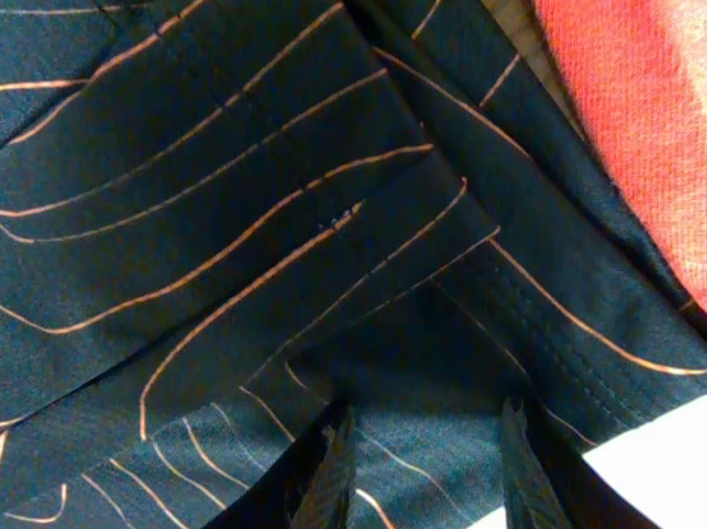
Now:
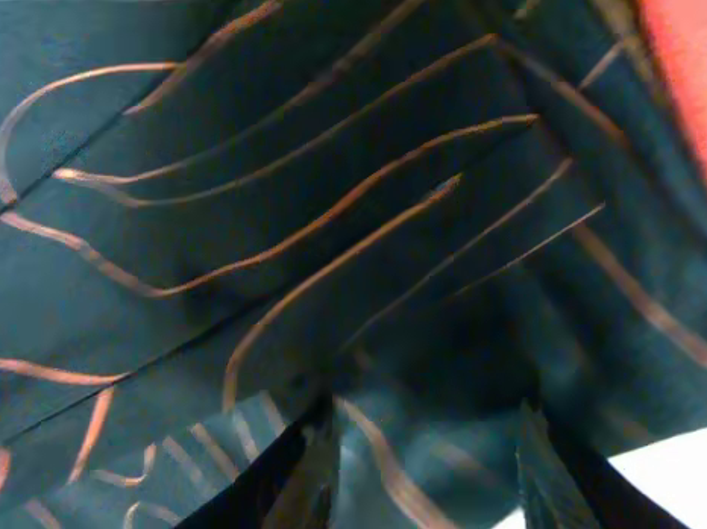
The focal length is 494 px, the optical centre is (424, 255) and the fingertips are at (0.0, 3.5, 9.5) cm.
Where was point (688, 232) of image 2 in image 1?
[599, 235]
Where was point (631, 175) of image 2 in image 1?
[538, 184]
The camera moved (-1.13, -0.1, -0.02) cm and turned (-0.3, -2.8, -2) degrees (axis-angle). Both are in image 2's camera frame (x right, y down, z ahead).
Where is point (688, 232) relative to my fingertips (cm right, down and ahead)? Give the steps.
Same point in image 1: (599, 235)
Lens distortion: small
Corrected for the turn = (599, 235) rotated by (0.3, 2.8, 2) degrees = (627, 239)
Shift in x = 627 − 688 = -61 px
Pixels from centre = 627 − 424 = 203 px
Depth = (focal length × move right − pixels from centre × move ahead) / shift = (494 × (-1.13) − 203 × (-0.02)) / (-61) = (-558.22 − (-4.06)) / (-61) = -554.16 / (-61) = 9.1 cm
Right of the camera = (x − centre x) × depth / focal length = (688 − 424) × 9.1 / 494 = 4.9 cm
Down from the camera = (y − centre y) × depth / focal length = (232 − 255) × 9.1 / 494 = -0.4 cm
Offset = (right, down, depth) − fingertips = (4.9, -0.4, 9.1) − (0.0, 3.5, 9.5) = (4.9, -3.9, -0.4) cm
Between the fingers? no
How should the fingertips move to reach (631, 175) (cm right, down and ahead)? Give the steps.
Same point in image 1: (538, 184)
Lens distortion: small
Corrected for the turn = (538, 184) rotated by (0.3, 2.8, 2) degrees = (566, 185)
Shift in x = 566 − 631 = -65 px
Pixels from centre = 566 − 424 = 142 px
Depth = (focal length × move right − pixels from centre × move ahead) / shift = (494 × (-1.13) − 142 × (-0.02)) / (-65) = (-558.22 − (-2.84)) / (-65) = -555.38 / (-65) = 8.5 cm
Right of the camera = (x − centre x) × depth / focal length = (631 − 424) × 8.5 / 494 = 3.6 cm
Down from the camera = (y − centre y) × depth / focal length = (175 − 255) × 8.5 / 494 = -1.4 cm
Offset = (right, down, depth) − fingertips = (3.6, -1.4, 8.5) − (0.0, 3.5, 9.5) = (3.6, -4.9, -1.0) cm
Between the fingers? no
